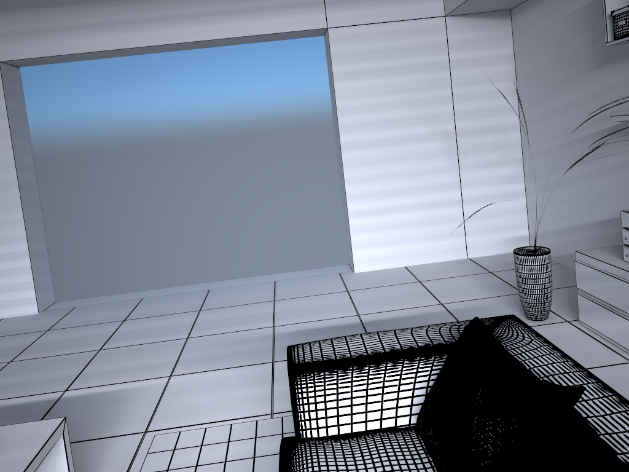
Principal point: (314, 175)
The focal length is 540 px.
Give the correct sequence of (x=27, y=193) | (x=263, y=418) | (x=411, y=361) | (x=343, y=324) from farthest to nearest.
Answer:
(x=27, y=193)
(x=343, y=324)
(x=263, y=418)
(x=411, y=361)

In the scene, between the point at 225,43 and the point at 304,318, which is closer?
the point at 304,318

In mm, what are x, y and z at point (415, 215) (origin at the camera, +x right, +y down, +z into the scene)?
(928, 364, 4971)

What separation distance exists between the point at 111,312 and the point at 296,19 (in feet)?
9.79

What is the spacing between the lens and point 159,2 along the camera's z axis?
4.69m

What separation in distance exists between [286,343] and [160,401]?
35.1 inches

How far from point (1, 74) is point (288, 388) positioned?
370cm

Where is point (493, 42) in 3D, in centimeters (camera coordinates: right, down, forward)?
(162, -121, 490)

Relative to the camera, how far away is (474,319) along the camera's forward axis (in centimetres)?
178

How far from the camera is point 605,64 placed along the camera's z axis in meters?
3.61

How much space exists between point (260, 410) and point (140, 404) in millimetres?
692

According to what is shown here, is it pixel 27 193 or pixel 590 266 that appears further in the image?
pixel 27 193

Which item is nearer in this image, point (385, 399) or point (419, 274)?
point (385, 399)

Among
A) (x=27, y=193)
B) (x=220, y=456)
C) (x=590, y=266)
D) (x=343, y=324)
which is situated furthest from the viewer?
(x=27, y=193)

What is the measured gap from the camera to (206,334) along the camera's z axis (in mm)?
3811

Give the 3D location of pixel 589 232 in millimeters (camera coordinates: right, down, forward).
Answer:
(2051, 424, 4040)

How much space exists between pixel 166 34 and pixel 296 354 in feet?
11.7

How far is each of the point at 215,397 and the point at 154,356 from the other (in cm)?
84

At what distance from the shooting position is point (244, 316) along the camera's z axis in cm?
410

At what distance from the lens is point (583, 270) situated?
3.10 m

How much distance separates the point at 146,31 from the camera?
469cm

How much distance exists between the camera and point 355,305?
160 inches

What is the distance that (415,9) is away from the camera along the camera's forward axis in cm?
484
